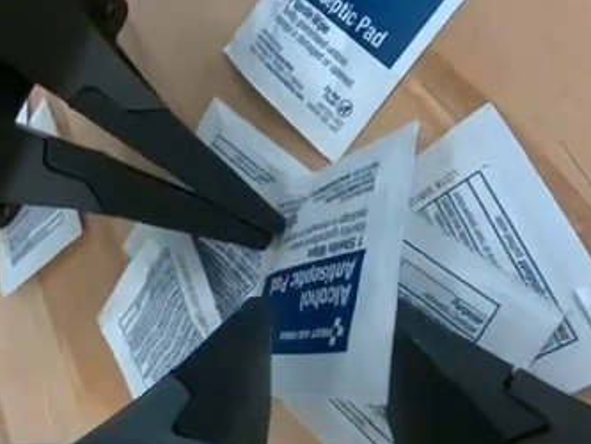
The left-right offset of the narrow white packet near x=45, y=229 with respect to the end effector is 8.8 cm to the left.
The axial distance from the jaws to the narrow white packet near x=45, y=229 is 8.2 cm.
